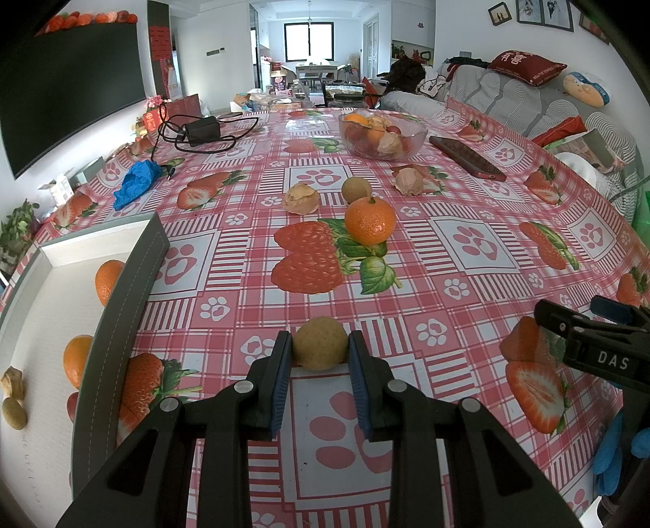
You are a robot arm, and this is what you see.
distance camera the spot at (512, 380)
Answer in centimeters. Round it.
10 cm
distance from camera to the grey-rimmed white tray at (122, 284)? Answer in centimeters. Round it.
12 cm
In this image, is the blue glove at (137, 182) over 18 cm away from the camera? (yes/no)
Yes
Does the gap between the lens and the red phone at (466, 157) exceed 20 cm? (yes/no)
Yes
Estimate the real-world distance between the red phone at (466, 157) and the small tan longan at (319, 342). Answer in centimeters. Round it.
38 cm
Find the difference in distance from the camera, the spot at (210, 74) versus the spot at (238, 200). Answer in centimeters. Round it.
280 cm
